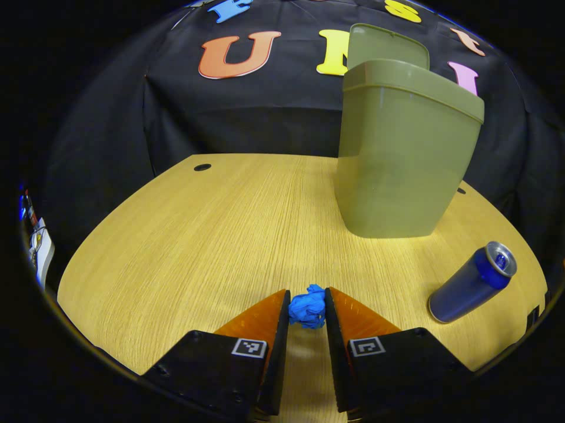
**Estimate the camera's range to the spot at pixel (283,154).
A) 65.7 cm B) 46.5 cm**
A) 65.7 cm

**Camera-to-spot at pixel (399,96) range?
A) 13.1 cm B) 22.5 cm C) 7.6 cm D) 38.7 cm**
A) 13.1 cm

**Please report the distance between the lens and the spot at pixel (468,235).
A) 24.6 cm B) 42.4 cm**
A) 24.6 cm

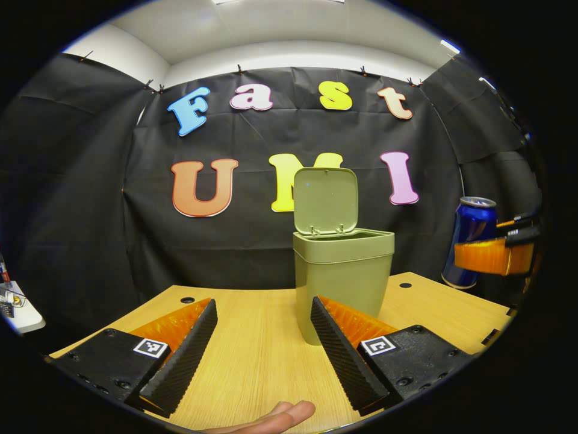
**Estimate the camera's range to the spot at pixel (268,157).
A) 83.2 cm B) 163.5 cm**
A) 83.2 cm

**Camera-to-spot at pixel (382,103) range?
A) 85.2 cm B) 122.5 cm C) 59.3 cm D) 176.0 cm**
A) 85.2 cm

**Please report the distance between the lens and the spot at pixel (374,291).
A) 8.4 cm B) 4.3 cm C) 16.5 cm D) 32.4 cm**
D) 32.4 cm

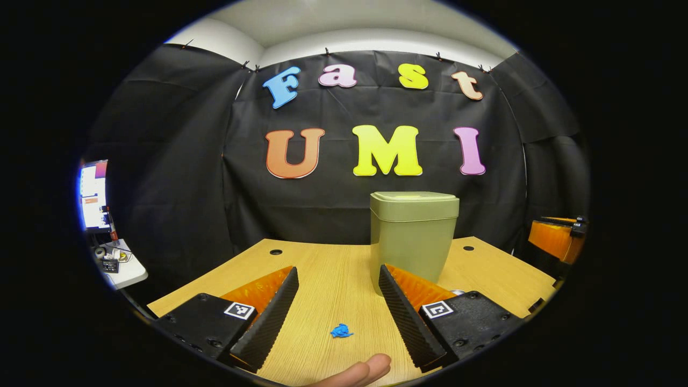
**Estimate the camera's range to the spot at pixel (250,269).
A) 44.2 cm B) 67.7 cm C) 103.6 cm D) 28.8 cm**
A) 44.2 cm

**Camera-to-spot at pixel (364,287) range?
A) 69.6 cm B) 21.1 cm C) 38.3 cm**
C) 38.3 cm

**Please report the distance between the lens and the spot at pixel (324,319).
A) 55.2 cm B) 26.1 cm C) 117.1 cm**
B) 26.1 cm

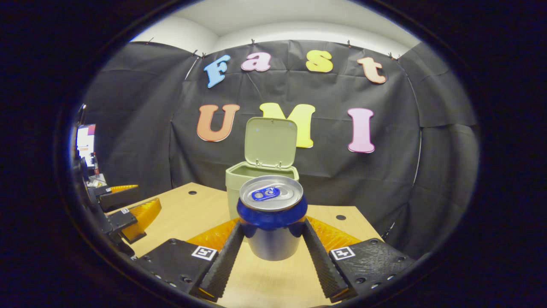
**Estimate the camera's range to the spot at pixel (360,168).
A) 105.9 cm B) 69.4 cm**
B) 69.4 cm

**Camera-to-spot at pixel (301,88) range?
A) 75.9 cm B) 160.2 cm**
A) 75.9 cm

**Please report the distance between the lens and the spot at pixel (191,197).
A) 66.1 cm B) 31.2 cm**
A) 66.1 cm

